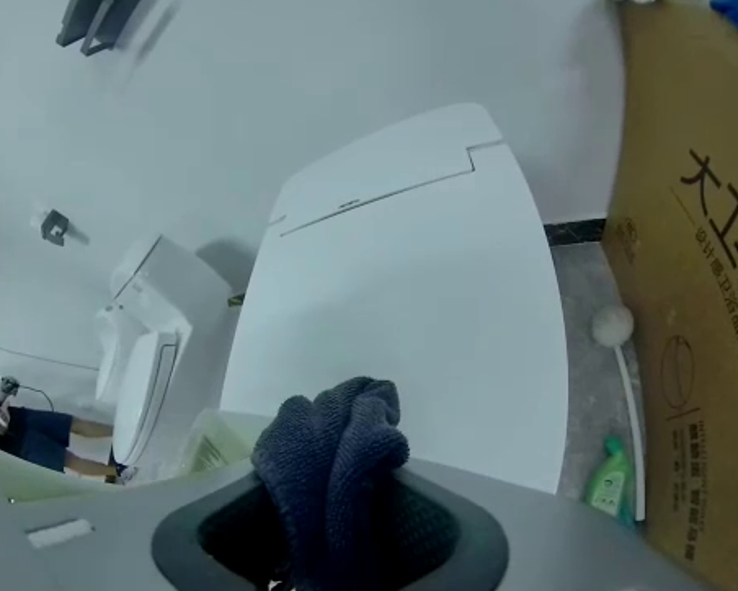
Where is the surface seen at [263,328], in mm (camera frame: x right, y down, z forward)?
(-142, 44, 310)

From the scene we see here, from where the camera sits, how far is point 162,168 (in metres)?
0.567

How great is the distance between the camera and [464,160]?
11.47 inches

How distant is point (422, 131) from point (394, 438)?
42.6 cm

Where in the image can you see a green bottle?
(608, 482)

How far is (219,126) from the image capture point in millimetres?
491

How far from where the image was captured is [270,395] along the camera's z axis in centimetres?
25.2

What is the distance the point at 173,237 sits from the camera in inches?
32.55

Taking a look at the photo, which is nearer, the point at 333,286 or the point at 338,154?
the point at 333,286

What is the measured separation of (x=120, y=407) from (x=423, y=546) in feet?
3.466

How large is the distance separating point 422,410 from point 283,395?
15.3 cm

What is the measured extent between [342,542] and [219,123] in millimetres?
752

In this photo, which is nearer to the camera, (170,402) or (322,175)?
(322,175)

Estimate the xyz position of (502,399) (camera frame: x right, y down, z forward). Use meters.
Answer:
(0.097, 0.071, 0.159)

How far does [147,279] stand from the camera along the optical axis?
54.6 cm

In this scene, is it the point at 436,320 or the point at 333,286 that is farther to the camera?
the point at 333,286

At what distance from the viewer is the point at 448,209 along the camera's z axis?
266mm

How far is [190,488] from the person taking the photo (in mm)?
50

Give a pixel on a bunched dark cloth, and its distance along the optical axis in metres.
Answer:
(333, 467), 0.072 metres
